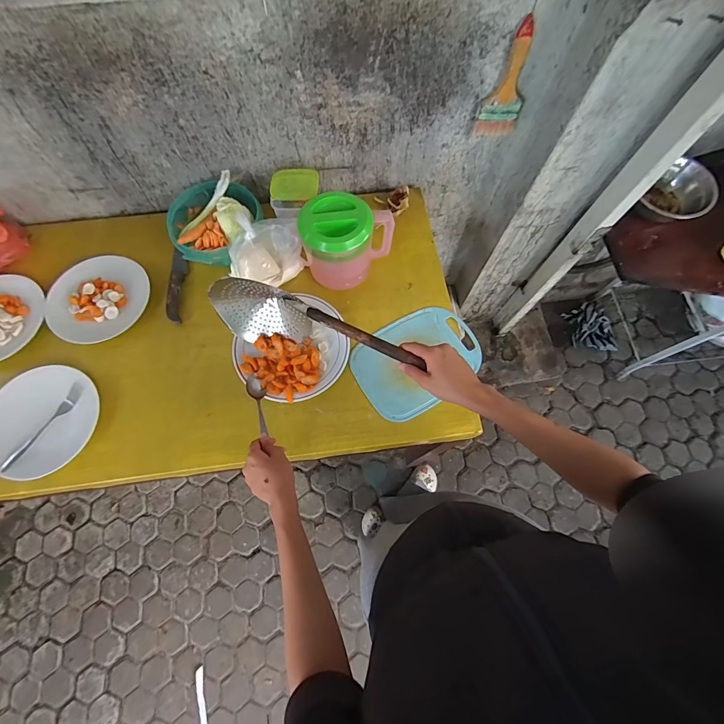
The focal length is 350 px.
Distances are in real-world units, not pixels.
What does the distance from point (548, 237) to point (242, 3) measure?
0.896m

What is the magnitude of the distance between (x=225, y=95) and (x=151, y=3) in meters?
0.145

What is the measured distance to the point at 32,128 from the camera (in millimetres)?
644

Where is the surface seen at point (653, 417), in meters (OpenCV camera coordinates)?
(1.286, 0.242, 1.548)

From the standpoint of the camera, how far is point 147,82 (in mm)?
600

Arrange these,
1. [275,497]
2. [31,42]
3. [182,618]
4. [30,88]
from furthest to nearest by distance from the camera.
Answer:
1. [182,618]
2. [30,88]
3. [31,42]
4. [275,497]

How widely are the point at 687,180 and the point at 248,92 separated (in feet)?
3.527

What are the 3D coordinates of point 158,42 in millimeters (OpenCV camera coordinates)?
(-319, -502, 552)

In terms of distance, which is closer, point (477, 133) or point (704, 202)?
point (477, 133)

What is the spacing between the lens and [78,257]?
0.821 metres

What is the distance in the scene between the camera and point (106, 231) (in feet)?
2.760

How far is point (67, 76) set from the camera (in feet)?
1.890

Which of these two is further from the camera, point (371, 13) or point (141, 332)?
point (141, 332)

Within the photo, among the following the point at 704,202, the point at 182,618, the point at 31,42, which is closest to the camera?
the point at 31,42

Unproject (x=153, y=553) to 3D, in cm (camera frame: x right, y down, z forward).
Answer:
(-77.7, 71.2, 130.8)

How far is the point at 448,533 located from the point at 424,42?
77.7 cm

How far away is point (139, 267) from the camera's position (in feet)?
2.484

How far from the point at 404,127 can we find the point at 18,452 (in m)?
0.972

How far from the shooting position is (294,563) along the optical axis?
43.3 cm

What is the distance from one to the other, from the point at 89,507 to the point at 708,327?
7.766 feet

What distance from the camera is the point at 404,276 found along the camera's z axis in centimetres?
78.5

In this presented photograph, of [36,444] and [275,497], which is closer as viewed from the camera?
[275,497]

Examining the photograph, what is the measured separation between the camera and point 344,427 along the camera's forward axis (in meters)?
0.670
